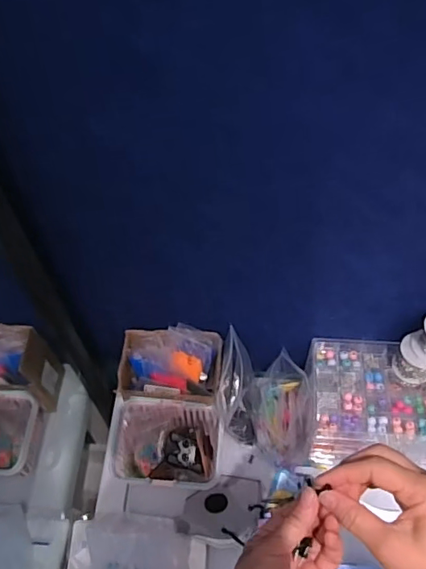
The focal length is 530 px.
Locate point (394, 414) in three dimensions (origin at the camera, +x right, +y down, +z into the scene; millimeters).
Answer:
(249, 181, 701)

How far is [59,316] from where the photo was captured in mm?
714

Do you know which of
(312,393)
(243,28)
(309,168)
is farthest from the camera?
(312,393)

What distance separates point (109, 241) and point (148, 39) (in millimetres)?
237

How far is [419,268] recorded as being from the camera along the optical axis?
0.63m

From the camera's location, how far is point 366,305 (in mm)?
691

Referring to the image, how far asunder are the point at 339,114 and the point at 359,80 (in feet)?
0.11

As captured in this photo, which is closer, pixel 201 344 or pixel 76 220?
pixel 76 220

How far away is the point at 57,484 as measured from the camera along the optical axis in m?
0.79

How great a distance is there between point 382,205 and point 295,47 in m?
0.19

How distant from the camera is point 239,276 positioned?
67.3cm

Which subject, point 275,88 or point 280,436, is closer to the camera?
point 275,88

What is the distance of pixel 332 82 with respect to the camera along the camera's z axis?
462mm

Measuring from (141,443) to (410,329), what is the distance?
41.4 cm

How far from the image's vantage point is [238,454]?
2.601 ft

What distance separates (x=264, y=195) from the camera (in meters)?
0.56

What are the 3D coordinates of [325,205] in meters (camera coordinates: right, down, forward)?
(0.116, -0.076, 0.568)

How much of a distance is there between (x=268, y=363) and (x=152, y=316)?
0.19 meters

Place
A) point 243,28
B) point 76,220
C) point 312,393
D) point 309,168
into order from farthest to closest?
1. point 312,393
2. point 76,220
3. point 309,168
4. point 243,28

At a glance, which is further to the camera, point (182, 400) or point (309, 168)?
point (182, 400)

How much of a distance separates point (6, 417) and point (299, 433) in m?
0.45

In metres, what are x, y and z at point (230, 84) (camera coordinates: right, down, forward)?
(0.014, -0.157, 0.468)

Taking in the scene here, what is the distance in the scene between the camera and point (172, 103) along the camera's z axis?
488mm
